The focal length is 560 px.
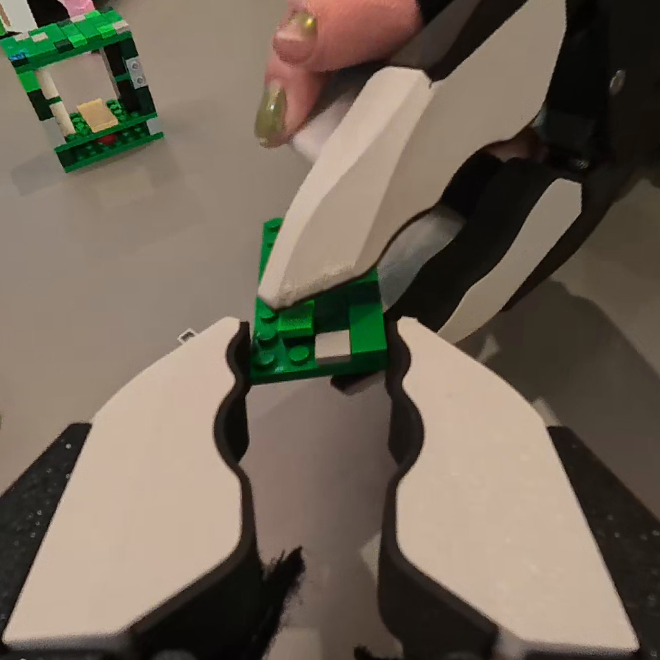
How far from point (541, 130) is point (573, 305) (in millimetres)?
97

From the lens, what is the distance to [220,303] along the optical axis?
10.07 inches

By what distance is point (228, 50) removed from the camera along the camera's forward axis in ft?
1.413

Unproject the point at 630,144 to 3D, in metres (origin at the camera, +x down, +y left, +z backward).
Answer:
(-0.053, -0.088, -0.169)

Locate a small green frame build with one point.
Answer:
(88,89)

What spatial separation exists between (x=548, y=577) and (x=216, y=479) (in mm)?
47

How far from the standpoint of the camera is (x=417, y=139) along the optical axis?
0.389 ft

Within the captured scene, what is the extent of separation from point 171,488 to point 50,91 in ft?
1.010

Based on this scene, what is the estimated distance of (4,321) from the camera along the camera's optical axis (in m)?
0.256

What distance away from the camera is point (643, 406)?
0.206 meters

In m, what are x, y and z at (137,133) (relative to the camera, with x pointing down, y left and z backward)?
(-0.120, 0.120, -0.351)

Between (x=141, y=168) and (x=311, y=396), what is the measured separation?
19.7 cm

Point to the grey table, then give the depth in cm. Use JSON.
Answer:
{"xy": [117, 247], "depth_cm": 28.7}

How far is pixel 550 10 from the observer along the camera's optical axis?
0.129 metres

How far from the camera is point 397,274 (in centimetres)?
17.6

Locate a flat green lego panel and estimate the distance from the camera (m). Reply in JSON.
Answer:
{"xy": [300, 368], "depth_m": 0.125}

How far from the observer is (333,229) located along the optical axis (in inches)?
4.73
